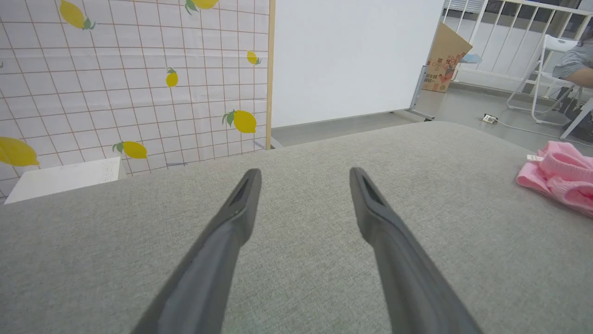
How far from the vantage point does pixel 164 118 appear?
0.59m

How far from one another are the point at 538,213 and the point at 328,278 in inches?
11.13

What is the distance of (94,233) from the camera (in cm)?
16.0

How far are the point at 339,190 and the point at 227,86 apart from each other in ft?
1.70

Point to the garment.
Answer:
(560, 179)

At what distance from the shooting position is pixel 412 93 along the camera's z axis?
4.333 feet

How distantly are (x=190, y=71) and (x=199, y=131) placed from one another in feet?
0.53

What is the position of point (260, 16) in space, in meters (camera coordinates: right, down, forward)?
(-0.085, -0.367, 0.589)

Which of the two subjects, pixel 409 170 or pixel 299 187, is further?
pixel 409 170

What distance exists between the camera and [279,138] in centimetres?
100.2

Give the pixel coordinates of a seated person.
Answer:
(574, 65)

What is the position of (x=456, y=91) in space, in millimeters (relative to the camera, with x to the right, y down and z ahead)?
(1802, -736, 2483)

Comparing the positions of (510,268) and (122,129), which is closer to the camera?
(510,268)

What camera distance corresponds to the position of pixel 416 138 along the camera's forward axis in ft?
1.32

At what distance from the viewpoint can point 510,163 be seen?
0.35 metres

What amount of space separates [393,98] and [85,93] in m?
1.28

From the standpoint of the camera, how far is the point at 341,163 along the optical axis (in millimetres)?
284

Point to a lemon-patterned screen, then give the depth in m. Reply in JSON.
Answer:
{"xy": [115, 70], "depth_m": 0.496}

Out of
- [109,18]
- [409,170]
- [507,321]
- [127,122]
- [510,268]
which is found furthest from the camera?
[127,122]

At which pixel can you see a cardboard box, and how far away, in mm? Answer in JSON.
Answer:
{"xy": [444, 61], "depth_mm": 2095}

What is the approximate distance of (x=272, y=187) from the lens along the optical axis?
0.732 feet
